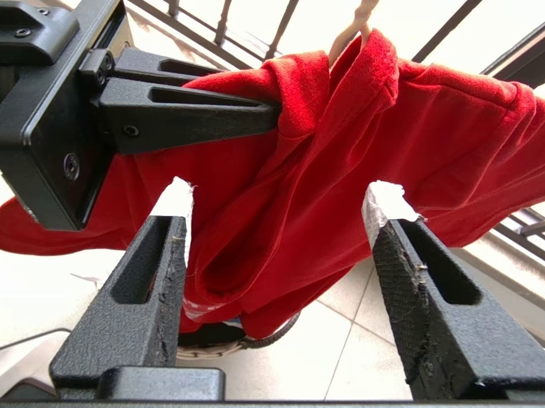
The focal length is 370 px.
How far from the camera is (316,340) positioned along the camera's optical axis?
0.966m

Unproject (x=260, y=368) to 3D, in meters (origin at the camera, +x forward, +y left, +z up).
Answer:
(0.907, 0.030, -0.409)

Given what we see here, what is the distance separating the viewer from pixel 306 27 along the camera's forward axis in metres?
0.789

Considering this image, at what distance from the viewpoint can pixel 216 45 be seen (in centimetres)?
86.2

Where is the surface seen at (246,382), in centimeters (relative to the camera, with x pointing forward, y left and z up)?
(88.4, 6.5, -43.6)

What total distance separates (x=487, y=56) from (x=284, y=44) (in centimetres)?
41.1

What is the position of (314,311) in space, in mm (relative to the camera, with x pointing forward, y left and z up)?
(995, -112, -290)

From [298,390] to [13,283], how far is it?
0.750 meters

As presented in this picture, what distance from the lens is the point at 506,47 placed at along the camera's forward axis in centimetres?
69.9

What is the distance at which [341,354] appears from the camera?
97.0cm

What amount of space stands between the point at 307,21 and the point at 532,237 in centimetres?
73.6

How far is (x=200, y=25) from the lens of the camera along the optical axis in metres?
0.849

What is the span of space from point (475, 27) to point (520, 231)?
1.618 ft

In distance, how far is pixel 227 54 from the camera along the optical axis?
2.831 ft

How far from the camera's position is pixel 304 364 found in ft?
3.082

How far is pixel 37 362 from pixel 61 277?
29.1 cm

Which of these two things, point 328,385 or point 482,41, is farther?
point 328,385

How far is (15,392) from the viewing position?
1.989ft

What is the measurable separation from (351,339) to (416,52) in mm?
710
